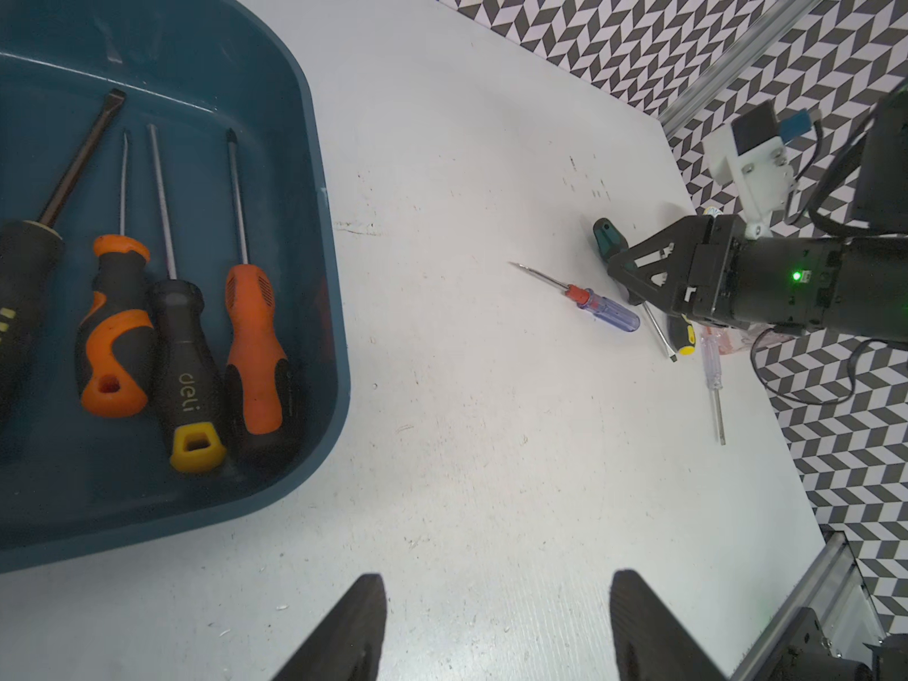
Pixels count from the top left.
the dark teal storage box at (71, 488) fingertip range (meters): 0.183
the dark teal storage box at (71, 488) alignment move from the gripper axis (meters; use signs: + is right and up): (-0.171, -0.029)
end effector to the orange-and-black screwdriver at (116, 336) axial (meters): 0.088
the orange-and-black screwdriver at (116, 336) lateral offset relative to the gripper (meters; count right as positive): -0.155
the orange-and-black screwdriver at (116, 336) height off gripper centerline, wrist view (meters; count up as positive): +0.023
